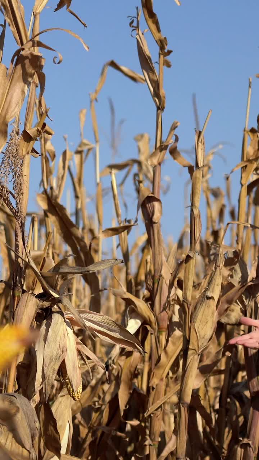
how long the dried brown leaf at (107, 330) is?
0.2 meters
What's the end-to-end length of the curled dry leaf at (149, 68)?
0.3 meters
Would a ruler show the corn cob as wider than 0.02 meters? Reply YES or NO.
YES
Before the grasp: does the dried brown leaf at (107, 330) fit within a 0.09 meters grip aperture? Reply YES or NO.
YES
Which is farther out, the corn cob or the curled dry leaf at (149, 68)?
the curled dry leaf
